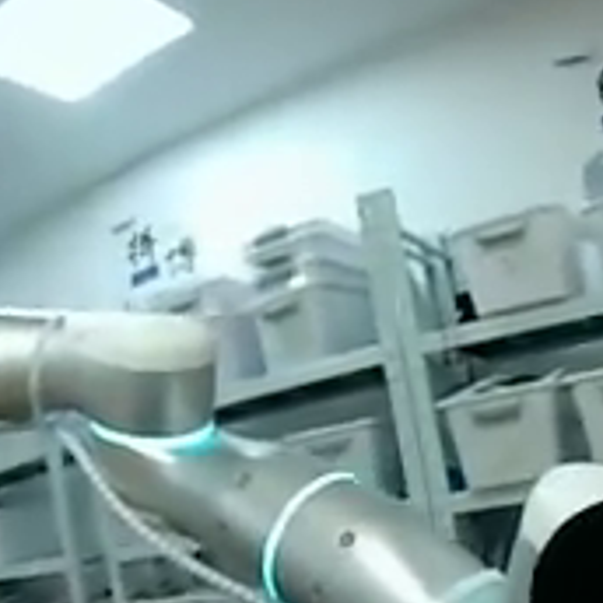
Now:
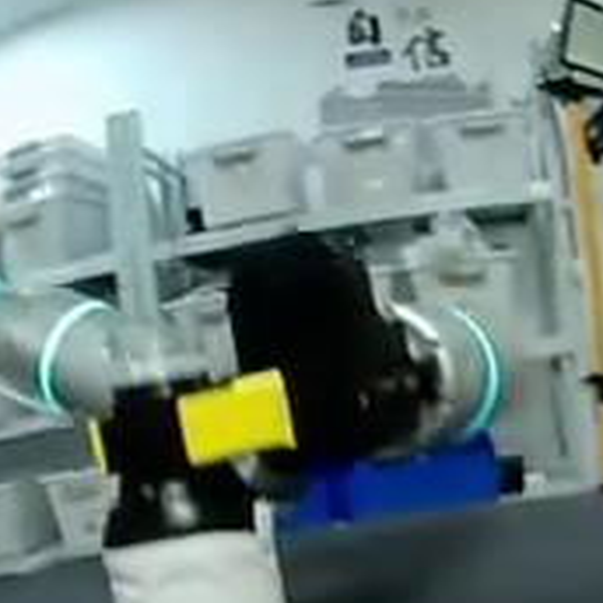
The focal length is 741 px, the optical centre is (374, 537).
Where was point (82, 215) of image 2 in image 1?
[343, 304]
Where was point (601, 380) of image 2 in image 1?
out of view
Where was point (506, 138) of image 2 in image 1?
out of view
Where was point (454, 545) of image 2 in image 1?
out of view
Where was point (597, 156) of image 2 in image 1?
out of view
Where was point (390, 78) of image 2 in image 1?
out of view
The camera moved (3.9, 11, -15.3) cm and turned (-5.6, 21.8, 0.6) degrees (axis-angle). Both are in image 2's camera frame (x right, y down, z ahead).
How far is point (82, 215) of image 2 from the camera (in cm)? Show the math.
Same point in image 1: (343, 304)
Lens distortion: too large to triangulate
Depth by eye ~ 185.2 cm
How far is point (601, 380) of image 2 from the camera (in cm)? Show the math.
Same point in image 1: out of view, so can't triangulate
Depth by eye ~ 172.7 cm
